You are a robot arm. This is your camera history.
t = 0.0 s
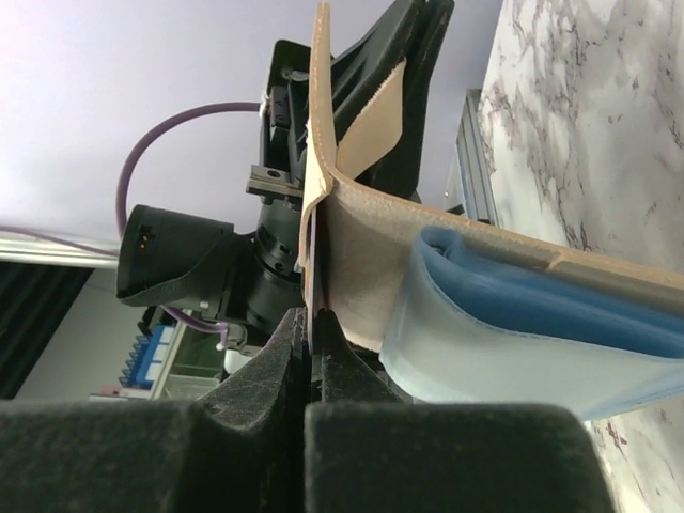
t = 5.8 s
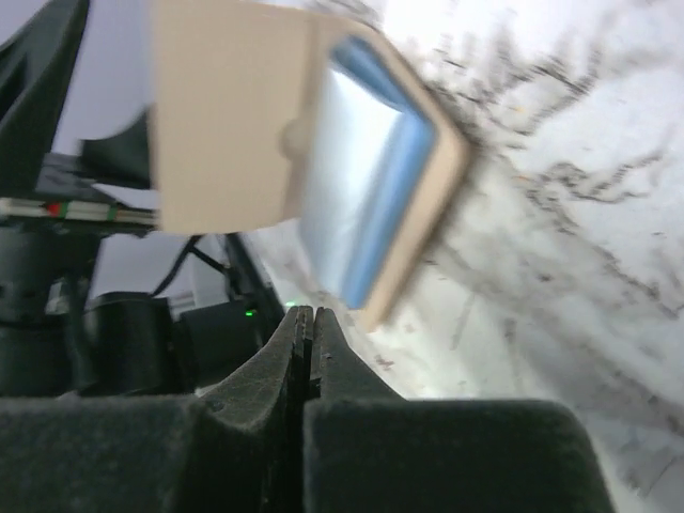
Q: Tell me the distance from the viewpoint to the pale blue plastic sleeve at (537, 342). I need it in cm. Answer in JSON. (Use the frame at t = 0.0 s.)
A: {"value_cm": 10.9}
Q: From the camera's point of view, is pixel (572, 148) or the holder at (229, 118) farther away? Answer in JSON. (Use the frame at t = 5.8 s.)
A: {"value": "holder at (229, 118)"}
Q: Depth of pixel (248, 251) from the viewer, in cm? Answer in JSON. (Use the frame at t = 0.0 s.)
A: {"value_cm": 27.6}
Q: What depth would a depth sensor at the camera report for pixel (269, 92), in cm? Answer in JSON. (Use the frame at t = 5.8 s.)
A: {"value_cm": 18.2}
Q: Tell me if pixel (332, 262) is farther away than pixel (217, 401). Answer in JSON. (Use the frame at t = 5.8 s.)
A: {"value": true}
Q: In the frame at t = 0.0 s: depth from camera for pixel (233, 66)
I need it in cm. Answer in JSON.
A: {"value_cm": 53.2}
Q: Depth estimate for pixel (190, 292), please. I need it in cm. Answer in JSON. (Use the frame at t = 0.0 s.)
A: {"value_cm": 26.4}
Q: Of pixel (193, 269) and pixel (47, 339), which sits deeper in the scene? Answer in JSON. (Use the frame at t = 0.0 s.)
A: {"value": "pixel (47, 339)"}
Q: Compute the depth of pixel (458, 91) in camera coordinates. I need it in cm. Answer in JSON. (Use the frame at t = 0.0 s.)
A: {"value_cm": 53.2}
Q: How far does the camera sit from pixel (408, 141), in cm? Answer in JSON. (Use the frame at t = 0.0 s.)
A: {"value_cm": 18.9}
